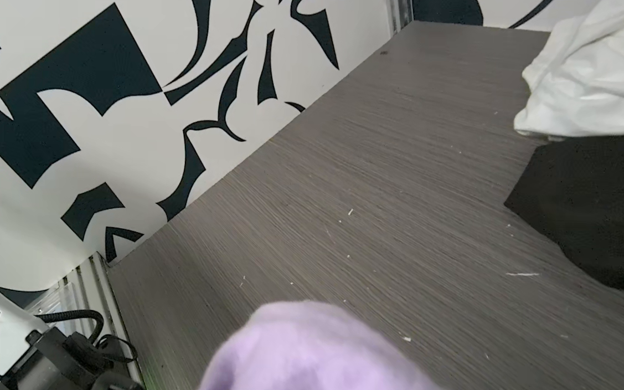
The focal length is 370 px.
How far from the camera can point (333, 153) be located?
0.594 metres

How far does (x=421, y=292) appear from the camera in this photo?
1.309 feet

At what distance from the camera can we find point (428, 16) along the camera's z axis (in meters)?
0.808

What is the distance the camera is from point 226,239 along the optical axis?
0.530 meters

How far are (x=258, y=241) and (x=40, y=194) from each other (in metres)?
0.360

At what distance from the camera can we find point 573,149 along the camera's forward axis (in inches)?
16.61

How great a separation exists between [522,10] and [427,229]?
414 millimetres

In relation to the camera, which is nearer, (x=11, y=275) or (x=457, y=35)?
(x=11, y=275)

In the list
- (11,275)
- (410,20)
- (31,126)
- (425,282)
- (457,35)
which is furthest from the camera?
(410,20)

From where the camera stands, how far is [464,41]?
2.254 feet

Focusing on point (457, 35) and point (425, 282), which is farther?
point (457, 35)

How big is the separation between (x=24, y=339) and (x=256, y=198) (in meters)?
0.362

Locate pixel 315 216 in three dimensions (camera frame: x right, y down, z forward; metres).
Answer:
(-0.001, 0.030, 0.514)

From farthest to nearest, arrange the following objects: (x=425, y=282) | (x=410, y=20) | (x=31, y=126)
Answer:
(x=410, y=20) → (x=31, y=126) → (x=425, y=282)

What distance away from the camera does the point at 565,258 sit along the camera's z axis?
0.391 metres

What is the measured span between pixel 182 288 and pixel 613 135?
469 millimetres

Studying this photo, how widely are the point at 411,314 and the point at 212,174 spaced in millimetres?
452

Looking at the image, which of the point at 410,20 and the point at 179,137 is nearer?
the point at 179,137

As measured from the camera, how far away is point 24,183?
0.492 meters

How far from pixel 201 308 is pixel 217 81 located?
37.9cm

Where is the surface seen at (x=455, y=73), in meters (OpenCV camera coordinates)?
(0.192, -0.157, 0.635)

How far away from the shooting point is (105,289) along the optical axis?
1.713ft

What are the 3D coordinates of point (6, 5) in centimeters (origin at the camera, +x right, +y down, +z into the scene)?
(-39.0, -23.3, 42.7)
